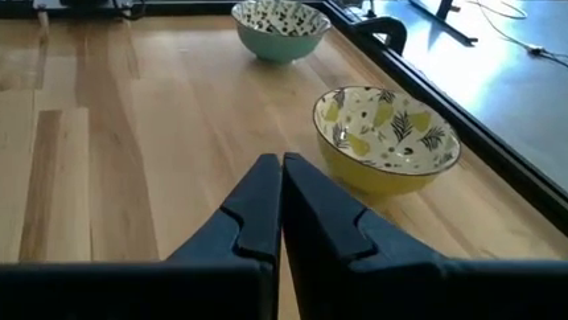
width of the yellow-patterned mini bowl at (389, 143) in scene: 0.117m
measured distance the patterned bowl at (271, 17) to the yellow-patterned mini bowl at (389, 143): 0.253m
